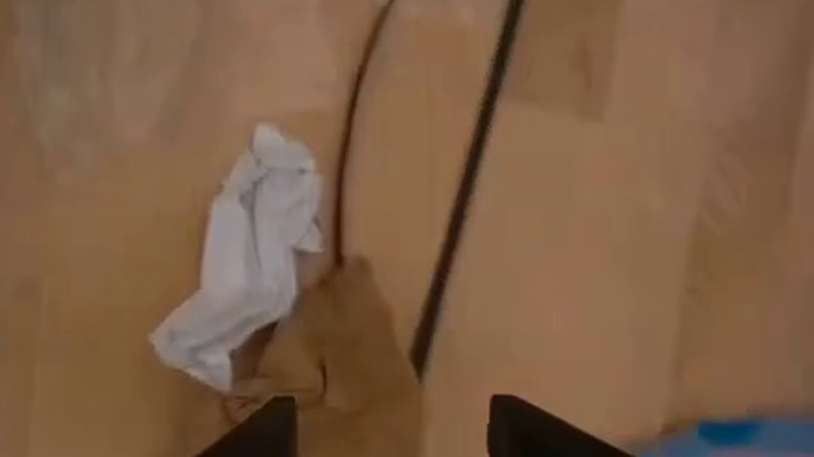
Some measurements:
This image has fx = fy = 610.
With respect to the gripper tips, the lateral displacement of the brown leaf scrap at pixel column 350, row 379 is 0.9cm left.
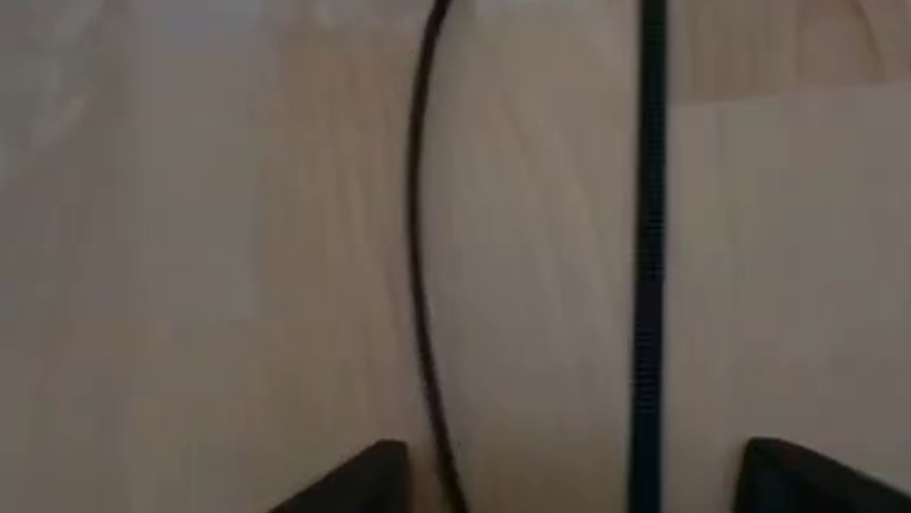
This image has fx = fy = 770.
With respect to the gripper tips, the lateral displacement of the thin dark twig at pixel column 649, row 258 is 0.8cm right.
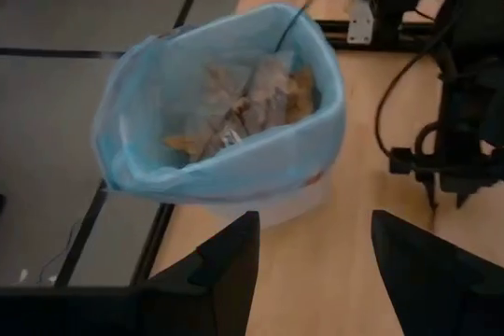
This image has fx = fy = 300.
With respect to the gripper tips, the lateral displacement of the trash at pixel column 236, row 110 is 7.6cm left.
